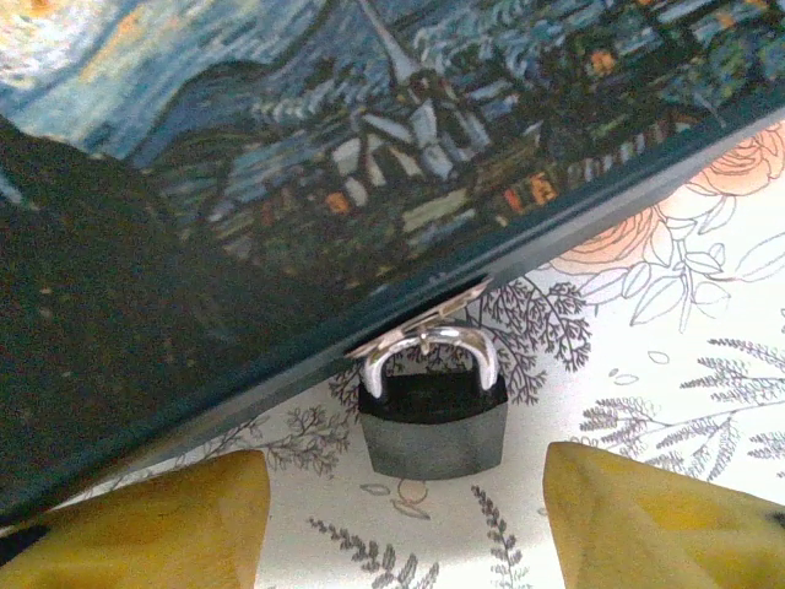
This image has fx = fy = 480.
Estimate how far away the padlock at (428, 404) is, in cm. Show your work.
Real span ≈ 3.3 cm
Edge pixels: (359, 419), (505, 389)
Apparent span = sqrt((505 - 359)^2 + (419 - 389)^2) = 149 px
Depth = focal length * real span / apparent span = 480 * 3.3 / 149 = 10.6 cm
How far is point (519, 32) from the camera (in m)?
0.057
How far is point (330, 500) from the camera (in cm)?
12.5
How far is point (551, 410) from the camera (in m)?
0.123
